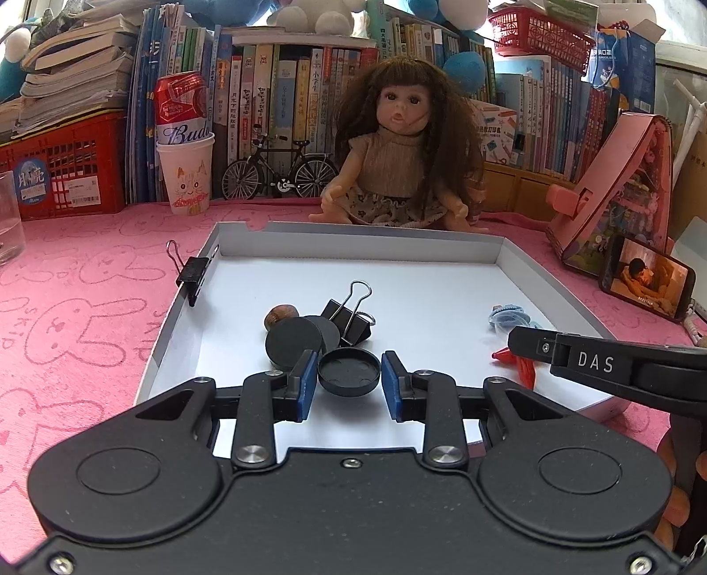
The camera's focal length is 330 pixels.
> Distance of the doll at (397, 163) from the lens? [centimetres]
38.8
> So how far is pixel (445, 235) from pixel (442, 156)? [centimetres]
11.4
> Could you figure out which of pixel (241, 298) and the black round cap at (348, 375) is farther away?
pixel (241, 298)
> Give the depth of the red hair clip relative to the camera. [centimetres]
19.1
